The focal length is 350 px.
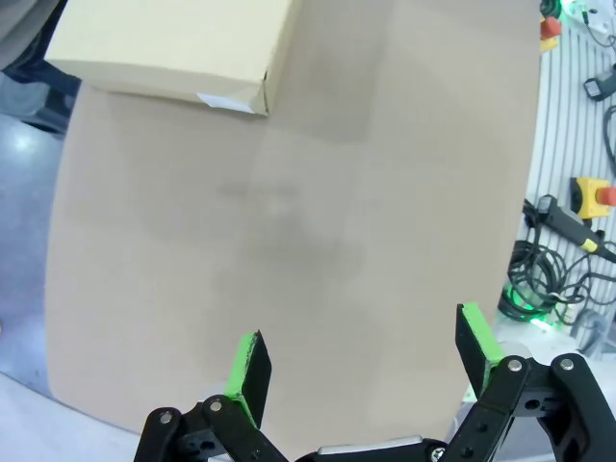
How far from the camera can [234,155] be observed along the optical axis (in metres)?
0.375

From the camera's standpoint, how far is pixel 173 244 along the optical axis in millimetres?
380

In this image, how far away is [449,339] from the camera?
427 mm

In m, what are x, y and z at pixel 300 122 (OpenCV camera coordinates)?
(-0.011, -0.128, 0.378)

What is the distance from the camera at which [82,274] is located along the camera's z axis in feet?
1.223

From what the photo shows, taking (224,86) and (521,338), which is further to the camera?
(521,338)

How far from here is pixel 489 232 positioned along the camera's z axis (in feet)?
1.362

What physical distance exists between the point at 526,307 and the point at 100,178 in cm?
68.6

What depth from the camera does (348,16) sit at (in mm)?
367

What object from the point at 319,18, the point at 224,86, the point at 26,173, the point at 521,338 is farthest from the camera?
the point at 26,173

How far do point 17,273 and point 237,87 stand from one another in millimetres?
1696

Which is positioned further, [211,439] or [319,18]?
[319,18]

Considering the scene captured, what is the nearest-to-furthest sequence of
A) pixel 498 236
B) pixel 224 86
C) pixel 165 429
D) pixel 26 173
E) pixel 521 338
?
pixel 165 429 → pixel 224 86 → pixel 498 236 → pixel 521 338 → pixel 26 173

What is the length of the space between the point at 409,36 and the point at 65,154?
45.5 centimetres

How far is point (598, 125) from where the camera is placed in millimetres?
551

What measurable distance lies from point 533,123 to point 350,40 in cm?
27.8

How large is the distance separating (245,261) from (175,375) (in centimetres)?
17.8

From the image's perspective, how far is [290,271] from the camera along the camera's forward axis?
39.6cm

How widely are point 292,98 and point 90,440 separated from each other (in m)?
1.857

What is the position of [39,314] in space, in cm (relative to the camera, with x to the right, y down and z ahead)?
(-128.9, 36.7, 128.0)

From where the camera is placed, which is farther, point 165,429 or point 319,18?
point 319,18

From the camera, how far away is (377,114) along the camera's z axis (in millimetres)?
384

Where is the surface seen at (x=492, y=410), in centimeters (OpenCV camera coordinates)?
(4.4, 4.2, 7.0)
